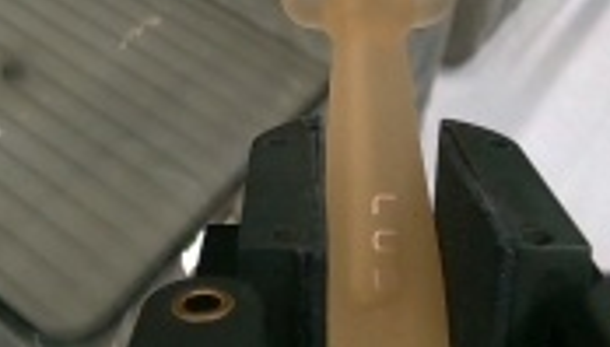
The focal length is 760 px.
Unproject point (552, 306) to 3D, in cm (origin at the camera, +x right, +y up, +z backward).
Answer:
(2.4, -1.3, -7.5)

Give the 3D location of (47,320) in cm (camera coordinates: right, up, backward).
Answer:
(-7.4, -4.2, -22.0)

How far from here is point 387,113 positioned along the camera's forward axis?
96mm

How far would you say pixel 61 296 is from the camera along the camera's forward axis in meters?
0.224

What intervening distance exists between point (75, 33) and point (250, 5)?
0.067 metres

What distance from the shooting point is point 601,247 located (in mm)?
245

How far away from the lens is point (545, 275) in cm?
7.4

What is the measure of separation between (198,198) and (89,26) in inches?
3.56

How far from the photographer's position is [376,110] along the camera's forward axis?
0.314 feet

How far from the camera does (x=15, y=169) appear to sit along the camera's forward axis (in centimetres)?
24.9

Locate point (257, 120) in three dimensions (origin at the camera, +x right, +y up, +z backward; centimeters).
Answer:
(-1.6, 1.8, -26.3)

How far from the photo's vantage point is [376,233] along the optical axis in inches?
3.45

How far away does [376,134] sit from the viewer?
0.308ft

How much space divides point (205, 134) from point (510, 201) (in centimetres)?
18.6

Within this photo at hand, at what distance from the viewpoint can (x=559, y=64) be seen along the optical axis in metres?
0.292
